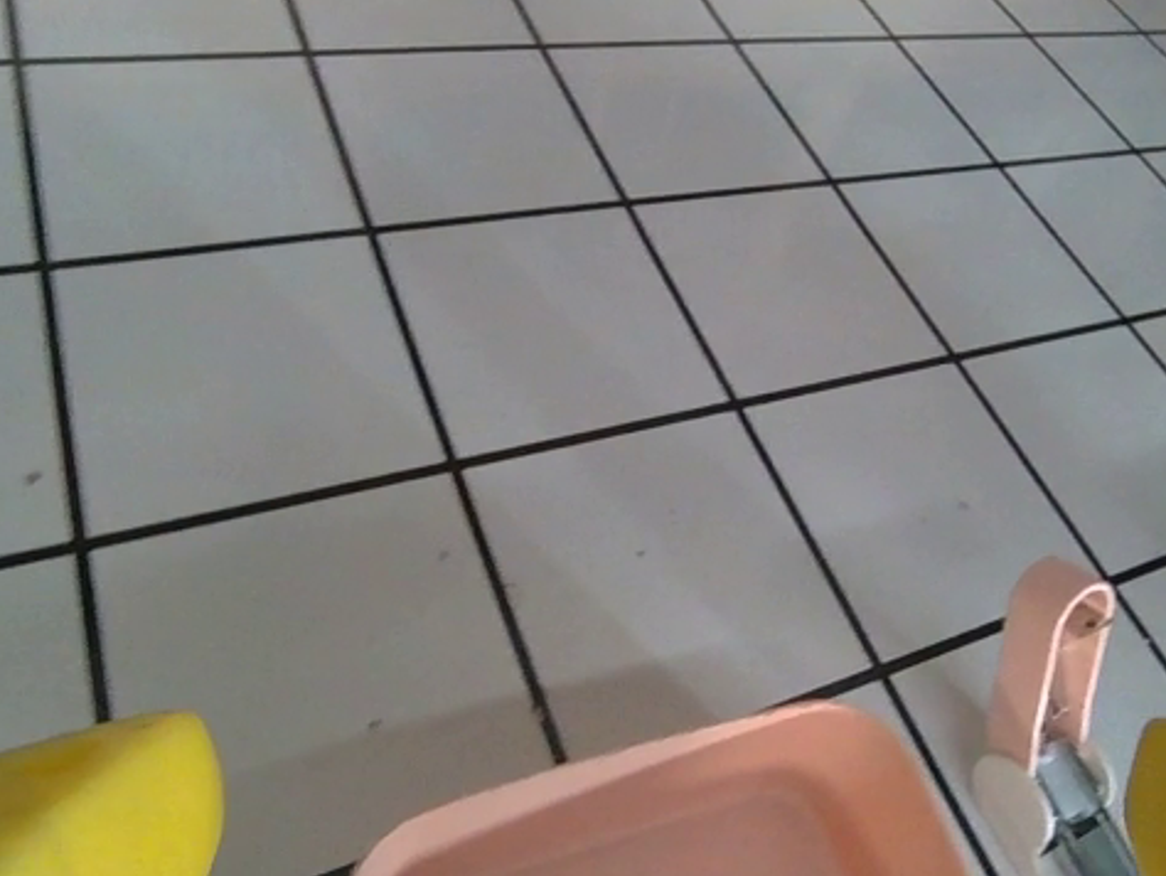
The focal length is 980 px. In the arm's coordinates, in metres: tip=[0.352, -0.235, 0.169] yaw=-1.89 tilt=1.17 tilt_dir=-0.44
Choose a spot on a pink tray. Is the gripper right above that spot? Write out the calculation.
Pink tray: pixel (495, 832)
Where the gripper would land: below the image
Gap right in the image ≈ -0.002 m
Gap up in the image ≈ 0.031 m
Image right, in the arm's axes = (cos(yaw), sin(yaw)) = (cos(-1.89), sin(-1.89)) = (-0.314, -0.949)
Image up, in the arm's axes = (-sin(yaw), cos(yaw)) = (0.949, -0.314)
Move = gap right × image right + gap up × image up = -0.002 × (-0.314, -0.949) + 0.031 × (0.949, -0.314) = (0.030, -0.008) m
New position = tip + move = (0.352, -0.235) + (0.030, -0.008) = (0.382, -0.243) m
Distance to move = √(0.030² + (-0.008)²) = 0.031 m
Lined up (within 0.02 m)? 0.031 ≥ 0.02, so no
